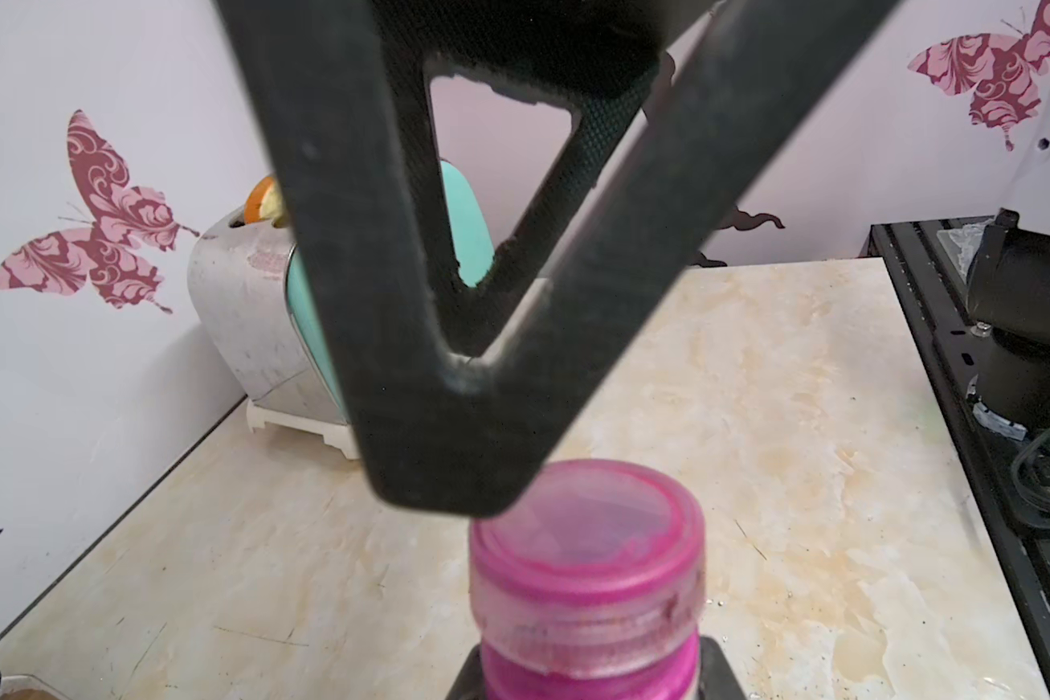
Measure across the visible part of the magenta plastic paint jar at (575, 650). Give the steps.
Physical size ~ 2.9 cm
Edge pixels: (482, 650), (698, 650)
Size in the image = 698 - 482 = 216 px
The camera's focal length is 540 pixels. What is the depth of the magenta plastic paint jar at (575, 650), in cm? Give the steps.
Depth = focal length * physical size / size in the image = 540 * 2.9 / 216 = 7.2 cm
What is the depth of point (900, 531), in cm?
34.9
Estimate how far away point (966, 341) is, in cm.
47.1
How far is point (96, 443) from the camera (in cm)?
52.3
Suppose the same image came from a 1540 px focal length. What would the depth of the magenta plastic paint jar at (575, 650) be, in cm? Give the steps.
Depth = focal length * physical size / size in the image = 1540 * 2.9 / 216 = 20.7 cm
